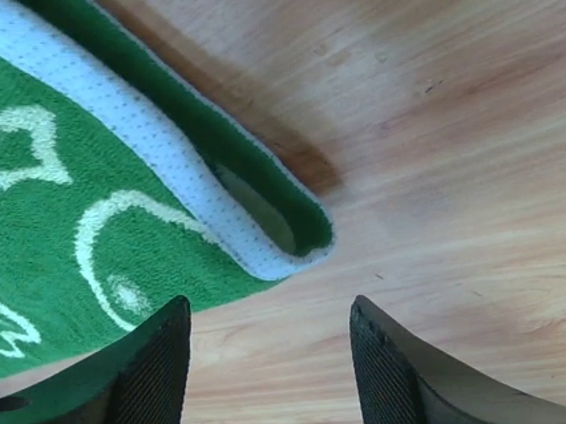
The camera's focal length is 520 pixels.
[INFO] left/right shift for the green towel at pixel x=57, y=188 (cm): left 7
[INFO] axial distance tip to the green towel at pixel x=57, y=188 (cm): 4
